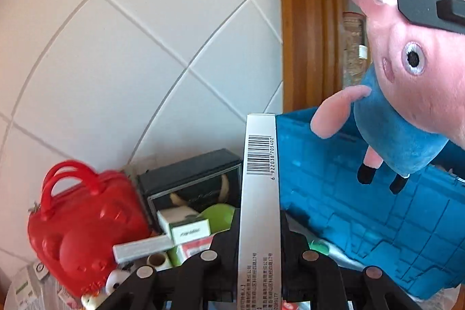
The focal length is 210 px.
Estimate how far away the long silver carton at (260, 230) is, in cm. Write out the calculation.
Real size ≈ 1.7 cm
Endpoints: (239, 230), (280, 231)
Apparent size = √((280 - 239)² + (231 - 230)²) = 41 px
Depth = focal length × real size / apparent size = 210 × 1.7 / 41 = 8.7 cm
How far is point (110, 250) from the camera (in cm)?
31.7
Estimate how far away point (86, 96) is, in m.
0.40
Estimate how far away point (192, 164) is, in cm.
53.7
